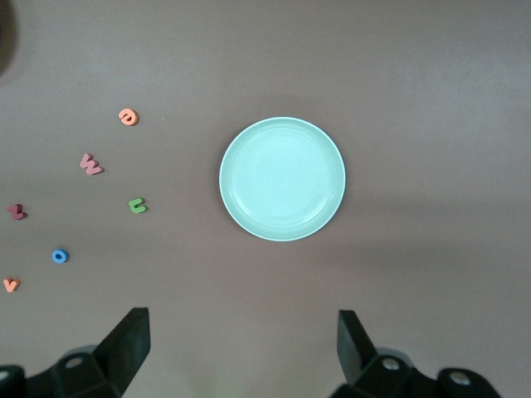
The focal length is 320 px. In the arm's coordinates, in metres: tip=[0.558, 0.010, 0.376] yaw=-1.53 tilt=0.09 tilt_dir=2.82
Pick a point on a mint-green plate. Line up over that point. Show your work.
Mint-green plate: pixel (283, 167)
Spot straight below the gripper: (265, 191)
Offset right in the image ≈ 0.029 m
Offset up in the image ≈ 0.038 m
Image right, in the arm's axes = (cos(yaw), sin(yaw)) = (cos(-1.53), sin(-1.53)) = (0.041, -0.999)
Image up, in the arm's axes = (-sin(yaw), cos(yaw)) = (0.999, 0.041)
Move = offset right × image right + offset up × image up = 0.029 × (0.041, -0.999) + 0.038 × (0.999, 0.041) = (0.039, -0.027) m
New position = tip + move = (0.558, 0.010) + (0.039, -0.027) = (0.597, -0.017) m
Length of the move = √(0.039² + (-0.027)²) = 0.047 m
Lined up already (within 0.02 m)? 0.047 ≥ 0.02, so no
